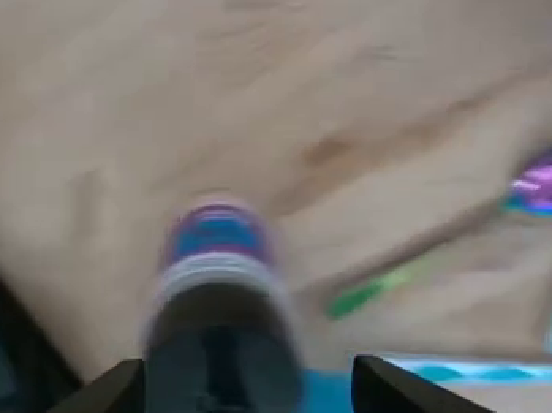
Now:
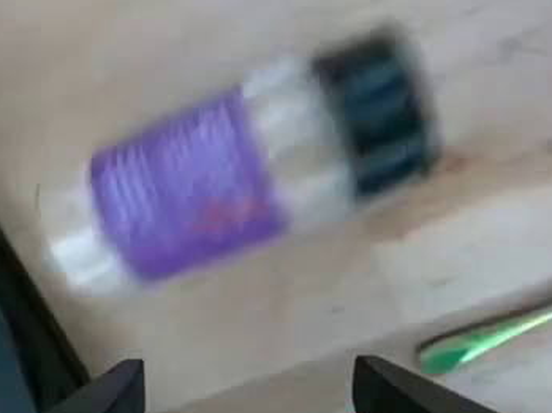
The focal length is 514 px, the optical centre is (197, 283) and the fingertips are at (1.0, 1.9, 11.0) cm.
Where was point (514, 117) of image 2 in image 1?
[377, 111]
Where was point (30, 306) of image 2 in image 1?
out of view
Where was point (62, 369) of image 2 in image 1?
[28, 337]
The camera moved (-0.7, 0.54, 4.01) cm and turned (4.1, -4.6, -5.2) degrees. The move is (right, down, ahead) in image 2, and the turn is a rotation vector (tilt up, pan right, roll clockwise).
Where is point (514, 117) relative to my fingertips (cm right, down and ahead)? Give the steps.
Same point in image 1: (377, 111)
Lens distortion: small
Without the rotation = (377, 111) rotated by (-4.1, 4.6, 5.2) degrees = (434, 165)
Shift in x = 434 − 514 = -80 px
Pixels from centre = 434 − 197 = 237 px
Depth = (focal length × move right − pixels from centre × move ahead) / shift = (514 × (-0.7) − 237 × 4.01) / (-80) = (-359.8 − 950.37) / (-80) = -1310.17 / (-80) = 16.4 cm
Right of the camera ≈ 10.3 cm
Down from the camera ≈ -5.3 cm
Offset = (right, down, depth) − fingertips = (10.3, -5.3, 16.4) − (1.0, 1.9, 11.0) = (9.3, -7.2, 5.4) cm
Between the fingers? no
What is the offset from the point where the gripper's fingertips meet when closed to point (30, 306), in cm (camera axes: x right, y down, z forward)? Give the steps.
Same point in image 1: out of view, so can't triangulate
Depth ≈ 20.2 cm
Right of the camera = (x − centre x) × depth / focal length = (30 − 197) × 20.2 / 514 = -6.6 cm
Down from the camera = (y − centre y) × depth / focal length = (306 − 283) × 20.2 / 514 = 0.9 cm
Offset = (right, down, depth) − fingertips = (-6.6, 0.9, 20.2) − (1.0, 1.9, 11.0) = (-7.6, -1.0, 9.2) cm
Between the fingers? no
